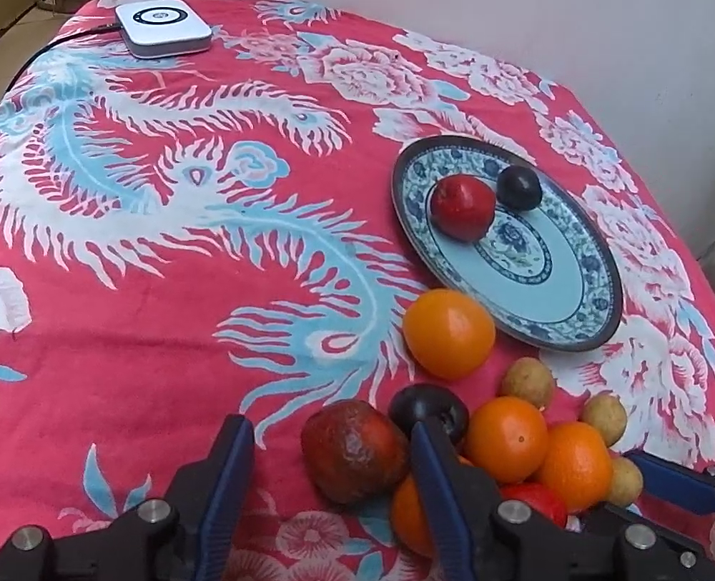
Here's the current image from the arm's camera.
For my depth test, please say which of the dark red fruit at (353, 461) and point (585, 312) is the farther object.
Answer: point (585, 312)
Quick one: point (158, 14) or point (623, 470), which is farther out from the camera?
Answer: point (158, 14)
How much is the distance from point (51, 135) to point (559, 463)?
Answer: ~27.5 centimetres
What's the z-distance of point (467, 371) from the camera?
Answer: ~15.3 centimetres
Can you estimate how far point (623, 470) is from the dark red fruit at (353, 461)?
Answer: ~11.5 centimetres
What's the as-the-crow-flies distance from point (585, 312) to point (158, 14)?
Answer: ~35.2 centimetres
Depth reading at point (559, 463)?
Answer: ~13.4 centimetres
